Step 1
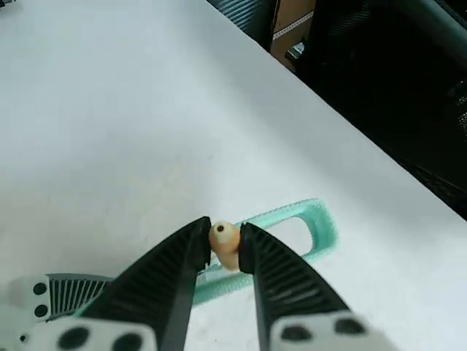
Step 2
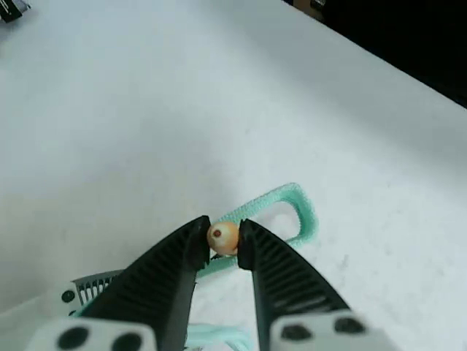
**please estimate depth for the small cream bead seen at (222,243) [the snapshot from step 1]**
13.0 cm.

